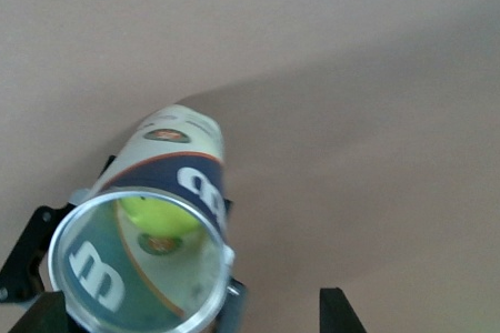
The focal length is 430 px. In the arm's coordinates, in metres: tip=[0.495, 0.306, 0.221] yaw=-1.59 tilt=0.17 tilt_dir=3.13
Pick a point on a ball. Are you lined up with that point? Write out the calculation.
Ball: at (156, 213)
Going straight down, the gripper lands at: (206, 138)
Error right in the picture ≈ -0.025 m
Error up in the picture ≈ -0.001 m
Picture right, in the arm's axes = (cos(yaw), sin(yaw)) = (cos(-1.59), sin(-1.59)) = (-0.019, -1.000)
Picture up, in the arm's axes = (-sin(yaw), cos(yaw)) = (1.000, -0.019)
Move = error right × picture right + error up × picture up = -0.025 × (-0.019, -1.000) + (-0.001) × (1.000, -0.019) = (-0.001, 0.025) m
Target = tip + move = (0.495, 0.306) + (-0.001, 0.025) = (0.494, 0.331) m
Distance to move = √((-0.001)² + 0.025²) = 0.025 m
Lined up (within 0.02 m)? 0.025 ≥ 0.02, so no
